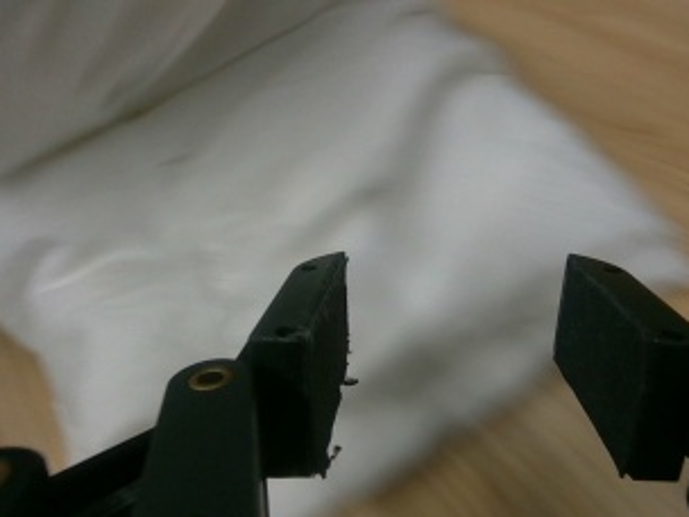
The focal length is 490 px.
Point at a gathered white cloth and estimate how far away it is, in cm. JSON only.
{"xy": [180, 143], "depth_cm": 25.0}
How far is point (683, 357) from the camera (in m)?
0.069
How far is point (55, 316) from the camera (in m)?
0.198
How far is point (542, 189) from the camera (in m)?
0.203
